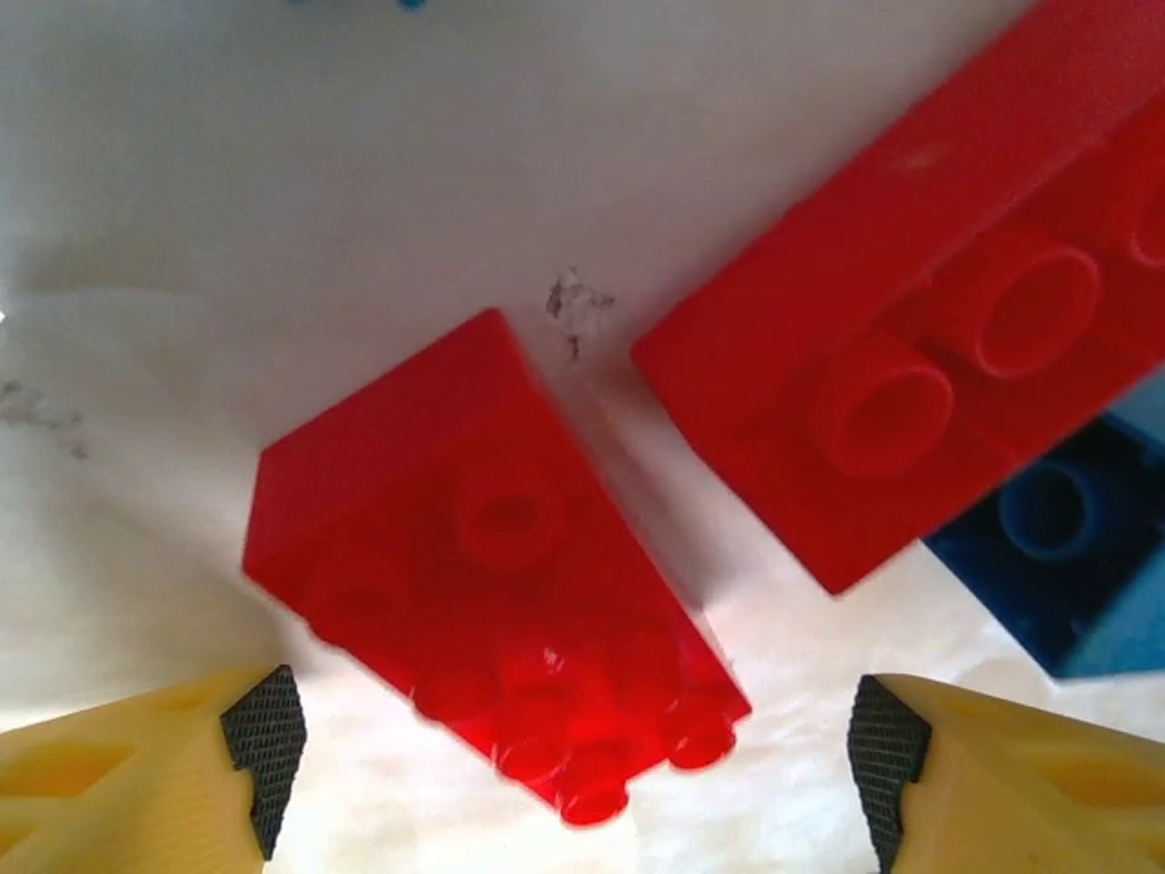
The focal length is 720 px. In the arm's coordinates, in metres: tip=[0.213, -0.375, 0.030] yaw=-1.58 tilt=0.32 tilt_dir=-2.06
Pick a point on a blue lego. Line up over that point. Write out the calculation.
Blue lego: pixel (1056, 545)
Where the gripper would land: (576, 704)
Error right in the picture ≈ 0.061 m
Error up in the picture ≈ 0.020 m
Picture right, in the arm's axes = (cos(yaw), sin(yaw)) = (cos(-1.58), sin(-1.58)) = (-0.009, -1.000)
Picture up, in the arm's axes = (-sin(yaw), cos(yaw)) = (1.000, -0.009)
Move = error right × picture right + error up × picture up = 0.061 × (-0.009, -1.000) + 0.020 × (1.000, -0.009) = (0.019, -0.061) m
Target = tip + move = (0.213, -0.375) + (0.019, -0.061) = (0.232, -0.436) m
Length of the move = √(0.019² + (-0.061)²) = 0.064 m
Already lined up (within 0.02 m)? 0.064 ≥ 0.02, so no
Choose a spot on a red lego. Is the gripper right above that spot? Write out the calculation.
Red lego: pixel (492, 583)
Where the gripper would land: (576, 704)
Error right in the picture ≈ -0.010 m
Error up in the picture ≈ 0.029 m
Picture right, in the arm's axes = (cos(yaw), sin(yaw)) = (cos(-1.58), sin(-1.58)) = (-0.009, -1.000)
Picture up, in the arm's axes = (-sin(yaw), cos(yaw)) = (1.000, -0.009)
Move = error right × picture right + error up × picture up = -0.010 × (-0.009, -1.000) + 0.029 × (1.000, -0.009) = (0.029, 0.010) m
Target = tip + move = (0.213, -0.375) + (0.029, 0.010) = (0.242, -0.365) m
Length of the move = √(0.029² + 0.010²) = 0.031 m
Lined up (within 0.02 m)? 0.031 ≥ 0.02, so no
